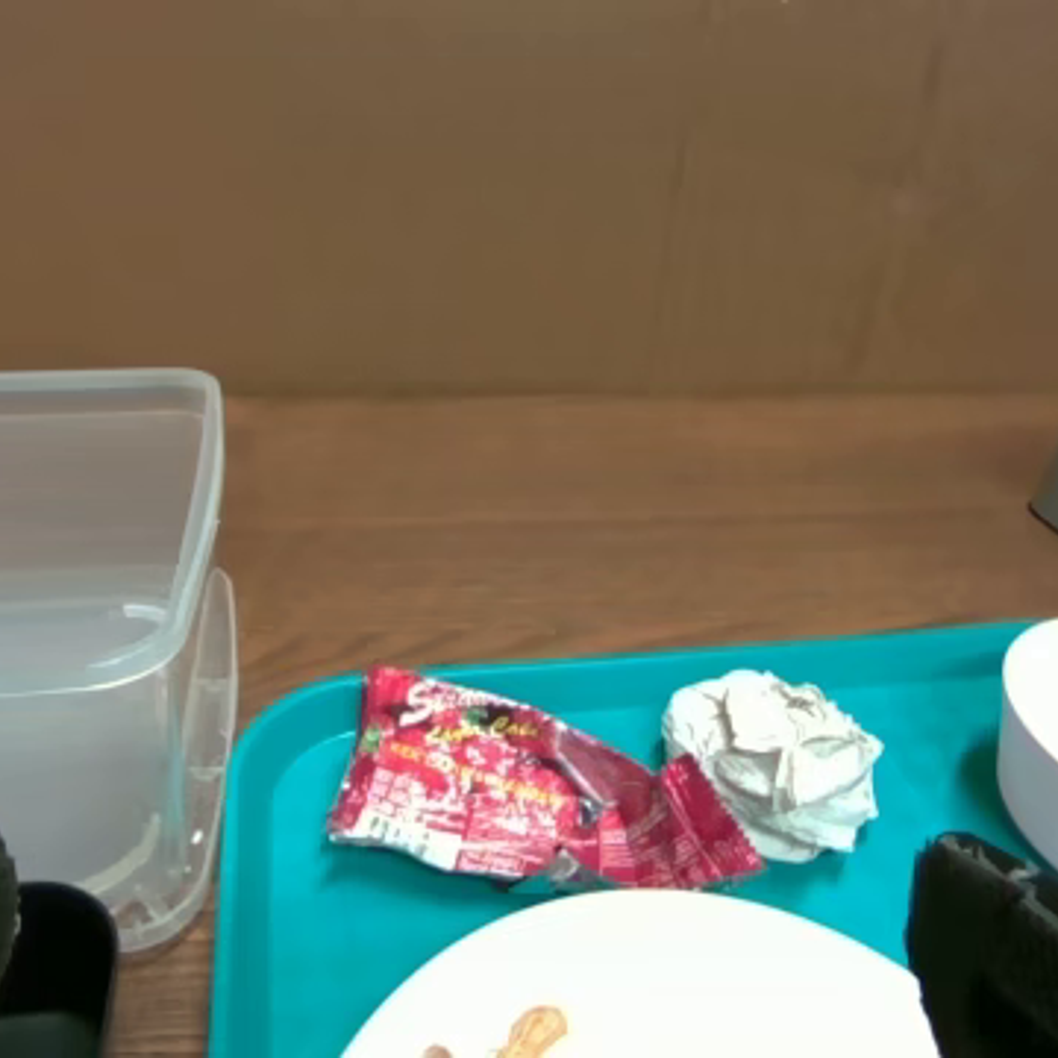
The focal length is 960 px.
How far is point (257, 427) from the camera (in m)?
0.58
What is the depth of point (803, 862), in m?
0.30
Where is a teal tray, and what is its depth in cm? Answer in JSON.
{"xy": [339, 915], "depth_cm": 28.2}
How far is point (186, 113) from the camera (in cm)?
53.4
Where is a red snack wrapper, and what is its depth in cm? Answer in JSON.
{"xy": [492, 792], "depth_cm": 30.3}
